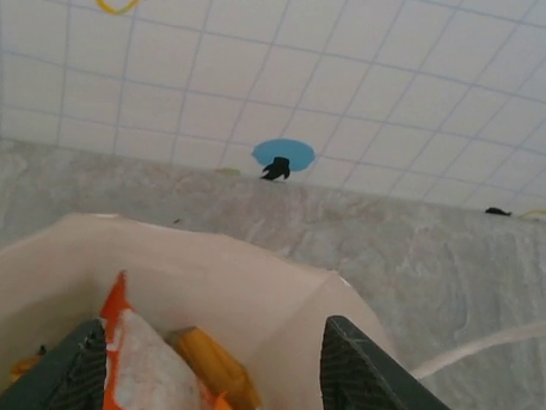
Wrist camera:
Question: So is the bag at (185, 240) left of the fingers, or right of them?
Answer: left

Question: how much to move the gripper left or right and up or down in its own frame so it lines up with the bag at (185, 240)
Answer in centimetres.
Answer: 1.3 left, then 6.4 down

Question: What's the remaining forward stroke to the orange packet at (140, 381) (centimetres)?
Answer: 8.0

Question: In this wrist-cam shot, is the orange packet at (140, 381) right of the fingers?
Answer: No.

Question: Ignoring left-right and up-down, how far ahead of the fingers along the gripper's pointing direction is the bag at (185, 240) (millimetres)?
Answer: 128

